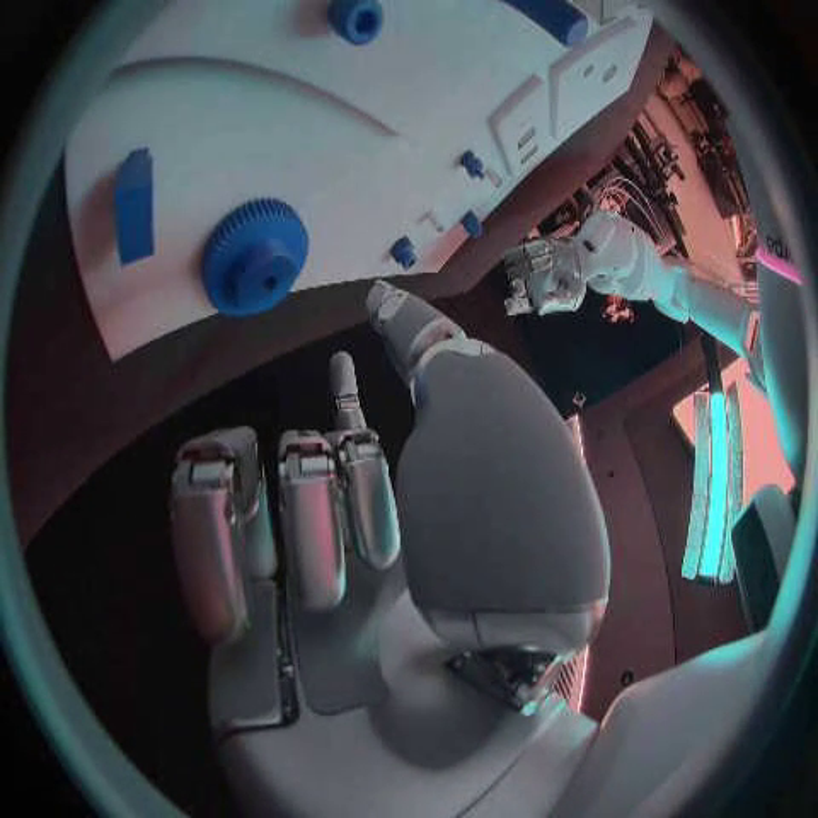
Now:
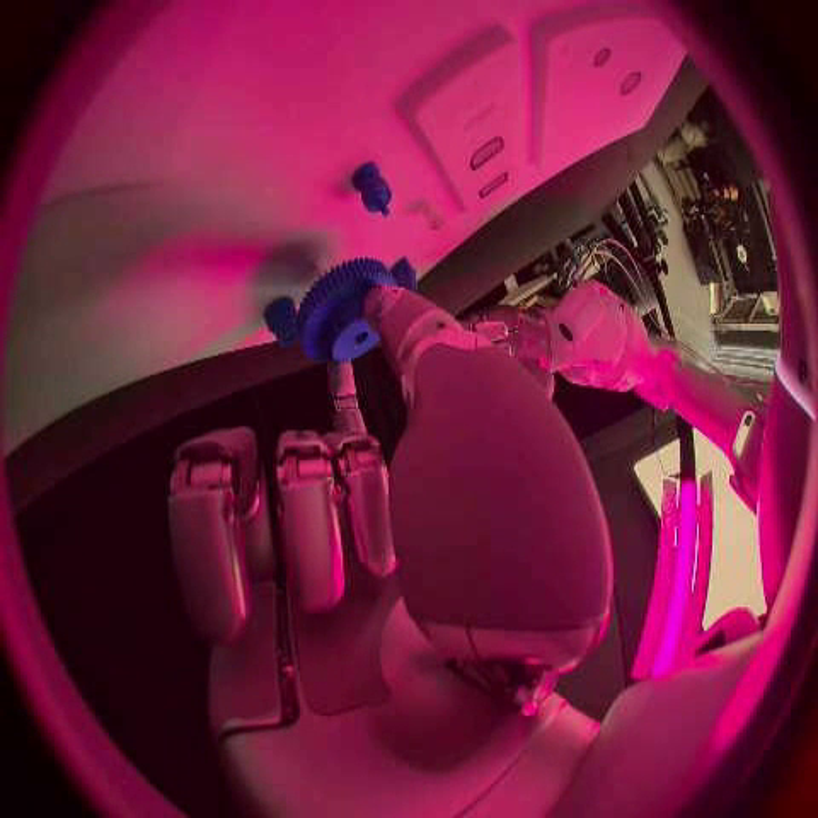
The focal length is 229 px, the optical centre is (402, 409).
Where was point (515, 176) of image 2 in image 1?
[542, 147]
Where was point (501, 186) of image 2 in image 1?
[534, 154]
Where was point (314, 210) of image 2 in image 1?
[440, 176]
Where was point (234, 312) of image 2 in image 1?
[379, 242]
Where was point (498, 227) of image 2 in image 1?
[529, 183]
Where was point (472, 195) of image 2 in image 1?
[517, 163]
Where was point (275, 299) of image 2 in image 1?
[402, 236]
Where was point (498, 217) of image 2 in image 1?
[530, 176]
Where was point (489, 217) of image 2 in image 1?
[524, 176]
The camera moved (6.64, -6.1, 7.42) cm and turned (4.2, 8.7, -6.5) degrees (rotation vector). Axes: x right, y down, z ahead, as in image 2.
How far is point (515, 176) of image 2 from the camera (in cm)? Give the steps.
Match in image 1: (542, 147)
Lens distortion: too large to triangulate
Depth by eye ≈ 12.7 cm
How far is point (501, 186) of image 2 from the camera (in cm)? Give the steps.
Match in image 1: (534, 154)
Lens distortion: too large to triangulate
Depth by eye ≈ 13.2 cm
